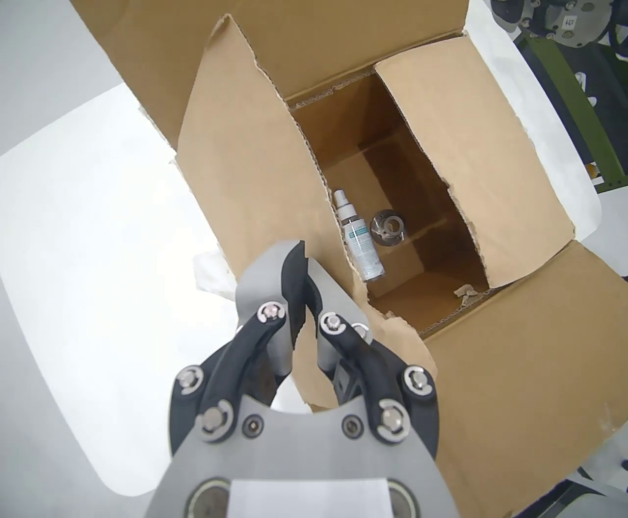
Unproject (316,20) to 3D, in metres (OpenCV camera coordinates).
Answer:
(0.008, -0.185, 0.168)

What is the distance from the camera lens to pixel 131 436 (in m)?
0.326

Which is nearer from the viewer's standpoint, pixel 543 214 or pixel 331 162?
pixel 543 214

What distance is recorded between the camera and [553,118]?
1.308 ft

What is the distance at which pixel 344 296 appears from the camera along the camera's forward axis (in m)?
0.104

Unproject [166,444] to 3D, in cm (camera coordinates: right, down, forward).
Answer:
(-20.8, 27.0, 32.9)

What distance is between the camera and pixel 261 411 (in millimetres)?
63

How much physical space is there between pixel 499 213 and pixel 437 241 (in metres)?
0.158

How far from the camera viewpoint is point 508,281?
7.68 inches

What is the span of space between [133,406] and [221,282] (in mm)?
227

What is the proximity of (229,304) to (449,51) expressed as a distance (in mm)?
395

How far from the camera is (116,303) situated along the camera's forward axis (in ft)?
1.112

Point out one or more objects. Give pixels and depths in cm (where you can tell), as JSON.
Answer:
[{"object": "small white spray bottle", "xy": [357, 235], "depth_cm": 32.9}, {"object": "clear bottle", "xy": [387, 226]}]

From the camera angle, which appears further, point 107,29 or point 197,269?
point 197,269

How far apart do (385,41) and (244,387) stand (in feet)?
0.933

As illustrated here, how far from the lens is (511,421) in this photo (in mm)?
156

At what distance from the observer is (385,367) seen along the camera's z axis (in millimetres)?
71

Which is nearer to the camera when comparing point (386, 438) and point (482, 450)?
point (386, 438)
